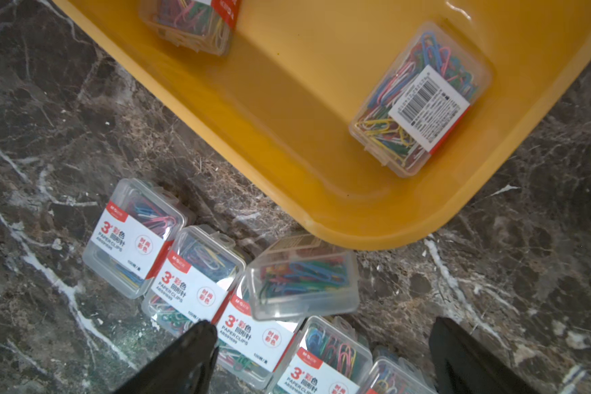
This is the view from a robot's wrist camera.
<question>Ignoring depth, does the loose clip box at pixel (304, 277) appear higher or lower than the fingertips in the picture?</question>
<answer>higher</answer>
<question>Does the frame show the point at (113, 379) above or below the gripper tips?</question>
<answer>below</answer>
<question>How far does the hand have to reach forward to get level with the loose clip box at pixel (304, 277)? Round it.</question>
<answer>~2 cm</answer>
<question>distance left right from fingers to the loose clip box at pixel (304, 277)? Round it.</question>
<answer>left 1 cm</answer>
